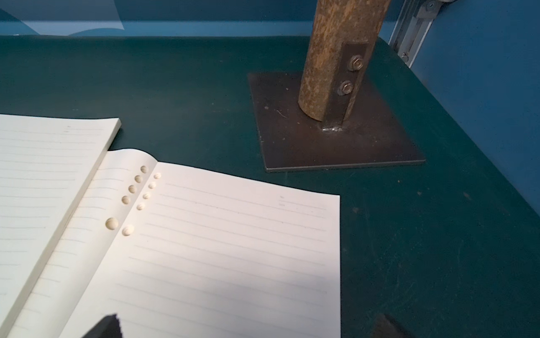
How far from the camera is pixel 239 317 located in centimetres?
16.3

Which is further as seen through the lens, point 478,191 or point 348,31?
point 478,191

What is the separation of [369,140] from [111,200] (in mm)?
241

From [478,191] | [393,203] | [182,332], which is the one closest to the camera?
[182,332]

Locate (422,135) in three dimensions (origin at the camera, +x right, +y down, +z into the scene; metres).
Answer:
(0.155, -0.031, 0.309)

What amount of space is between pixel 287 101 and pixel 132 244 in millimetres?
212

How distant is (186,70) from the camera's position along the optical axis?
349mm

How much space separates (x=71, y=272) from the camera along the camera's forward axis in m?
0.16

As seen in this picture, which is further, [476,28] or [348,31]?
[476,28]

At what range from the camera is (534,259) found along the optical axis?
225mm

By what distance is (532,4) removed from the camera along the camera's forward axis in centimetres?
30.6

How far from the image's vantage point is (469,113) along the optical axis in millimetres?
372

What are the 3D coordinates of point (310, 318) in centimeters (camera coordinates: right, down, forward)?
(2.4, 8.4, 17.0)

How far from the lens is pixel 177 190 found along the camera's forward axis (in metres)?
0.22

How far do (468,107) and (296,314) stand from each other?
1.109 feet

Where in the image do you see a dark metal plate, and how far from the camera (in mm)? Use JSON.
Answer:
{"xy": [383, 143], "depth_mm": 290}

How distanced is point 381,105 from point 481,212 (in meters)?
0.14

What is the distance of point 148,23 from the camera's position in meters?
0.39

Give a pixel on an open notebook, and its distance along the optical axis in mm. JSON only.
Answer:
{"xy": [210, 287], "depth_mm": 172}
